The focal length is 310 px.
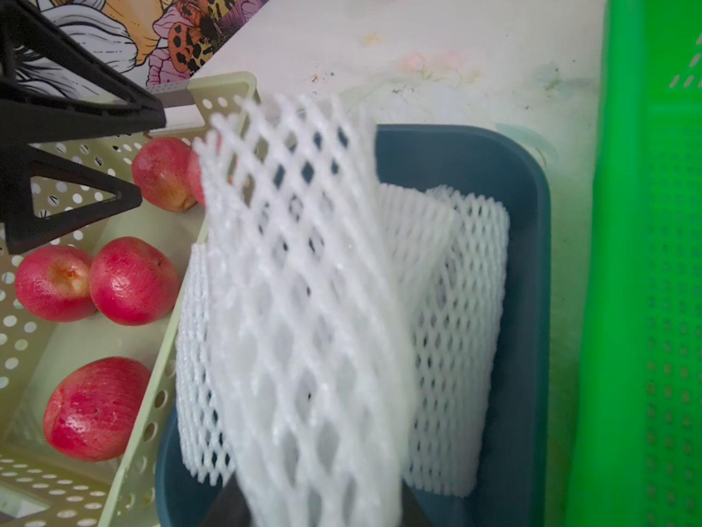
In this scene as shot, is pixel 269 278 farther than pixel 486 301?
No

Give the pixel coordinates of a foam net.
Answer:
(303, 302)

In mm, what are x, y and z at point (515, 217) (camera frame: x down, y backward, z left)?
(-23, -188, -90)

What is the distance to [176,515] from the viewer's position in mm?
131

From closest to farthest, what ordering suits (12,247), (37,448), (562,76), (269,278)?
(269,278) → (12,247) → (37,448) → (562,76)

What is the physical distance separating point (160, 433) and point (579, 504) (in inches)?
6.72

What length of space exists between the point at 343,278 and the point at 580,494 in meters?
0.095

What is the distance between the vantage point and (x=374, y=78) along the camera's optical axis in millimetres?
341

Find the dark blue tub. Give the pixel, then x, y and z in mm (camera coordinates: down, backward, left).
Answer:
[523, 219], at (-21, -180, -91)

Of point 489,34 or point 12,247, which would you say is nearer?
point 12,247

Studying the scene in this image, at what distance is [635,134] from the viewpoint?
0.471ft

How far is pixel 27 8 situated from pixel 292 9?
1.261ft

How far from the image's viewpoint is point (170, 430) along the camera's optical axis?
14.5cm

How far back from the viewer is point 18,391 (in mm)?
229

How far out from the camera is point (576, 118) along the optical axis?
0.900 ft

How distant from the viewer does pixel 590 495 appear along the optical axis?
9.3 centimetres

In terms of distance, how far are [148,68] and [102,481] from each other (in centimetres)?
45.0

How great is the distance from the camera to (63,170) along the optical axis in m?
0.182

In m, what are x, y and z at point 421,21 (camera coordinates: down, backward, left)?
(-0.250, -0.370, -0.075)
